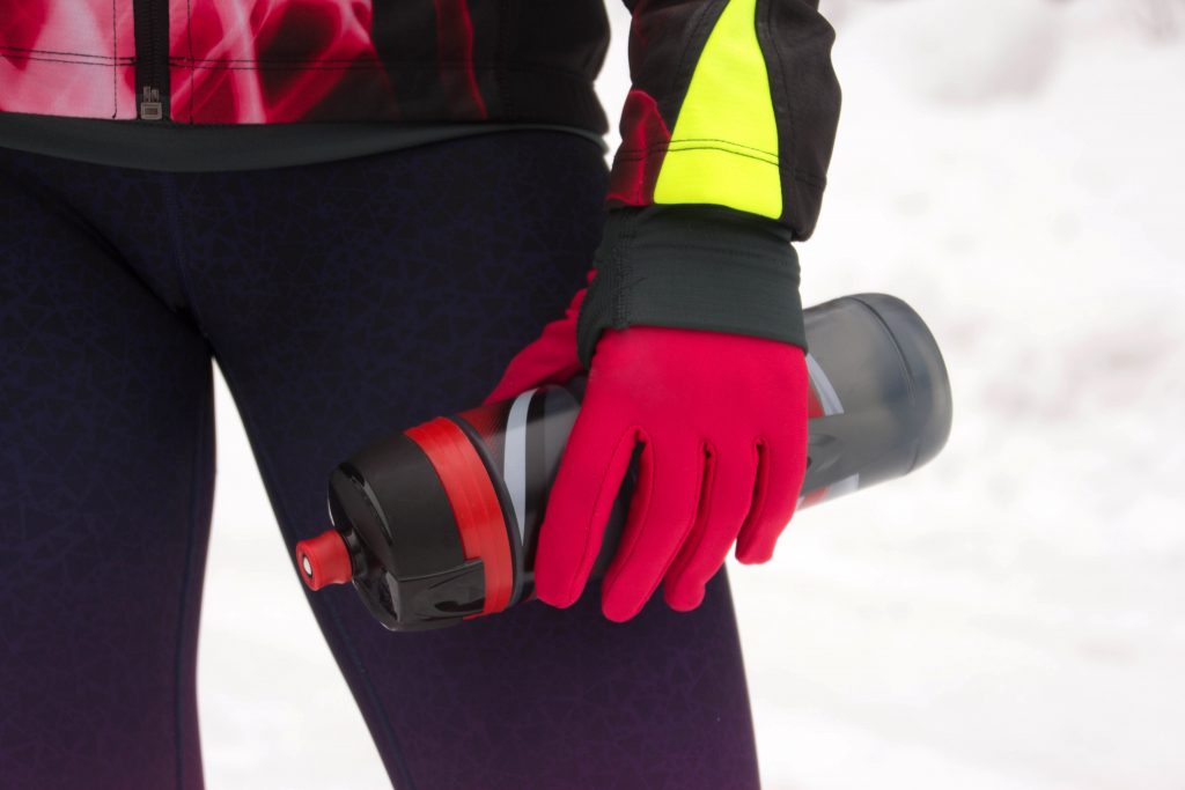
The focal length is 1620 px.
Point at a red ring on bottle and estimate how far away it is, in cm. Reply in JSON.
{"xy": [471, 504], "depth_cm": 58.3}
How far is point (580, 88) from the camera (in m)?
0.670
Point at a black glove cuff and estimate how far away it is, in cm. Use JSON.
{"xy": [692, 275], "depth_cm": 57.3}
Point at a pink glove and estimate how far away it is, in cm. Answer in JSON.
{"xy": [683, 459], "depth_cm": 57.5}
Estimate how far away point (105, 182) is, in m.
0.628
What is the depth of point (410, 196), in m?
0.644
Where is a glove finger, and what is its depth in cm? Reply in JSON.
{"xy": [580, 503], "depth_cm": 58.3}
